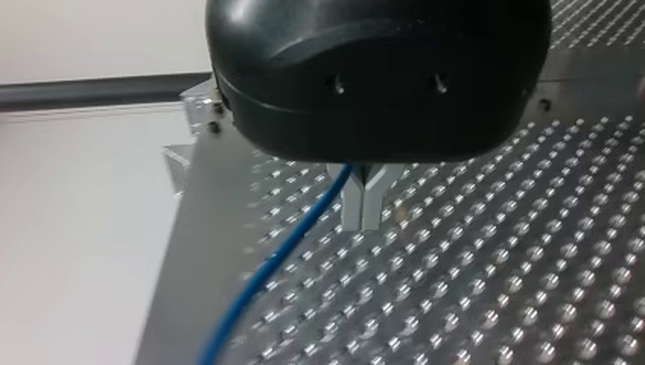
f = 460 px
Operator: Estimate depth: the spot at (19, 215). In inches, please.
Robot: From where the picture was taken, the spot at (19, 215) is about 12.9 inches away.
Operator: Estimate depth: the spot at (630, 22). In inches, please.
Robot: From where the picture was taken, the spot at (630, 22) is about 20.4 inches away.
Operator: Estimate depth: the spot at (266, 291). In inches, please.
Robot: From where the picture was taken, the spot at (266, 291) is about 9.8 inches away.
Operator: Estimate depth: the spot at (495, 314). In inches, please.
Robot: From where the picture was taken, the spot at (495, 314) is about 9.2 inches away.
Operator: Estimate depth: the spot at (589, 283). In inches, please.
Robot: From where the picture was taken, the spot at (589, 283) is about 9.7 inches away.
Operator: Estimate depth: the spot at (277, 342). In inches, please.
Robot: From where the picture was taken, the spot at (277, 342) is about 8.8 inches away.
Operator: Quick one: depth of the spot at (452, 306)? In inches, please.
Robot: From the lens, the spot at (452, 306) is about 9.4 inches away.
